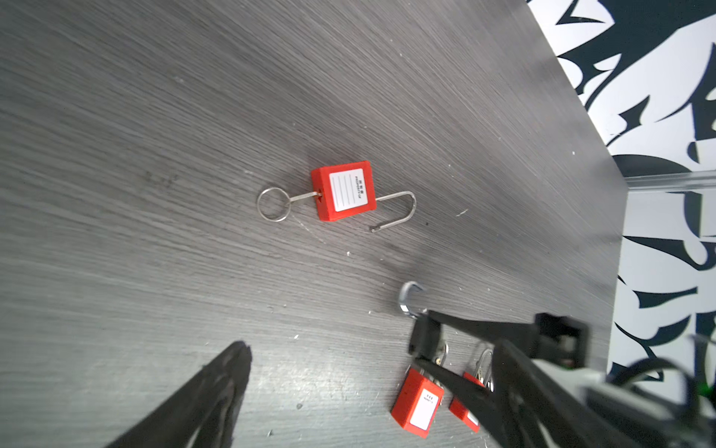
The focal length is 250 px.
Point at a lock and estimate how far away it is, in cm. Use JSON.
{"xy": [418, 400], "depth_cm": 24.3}
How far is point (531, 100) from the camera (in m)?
0.40
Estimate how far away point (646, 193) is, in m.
0.73
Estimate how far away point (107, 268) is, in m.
0.14
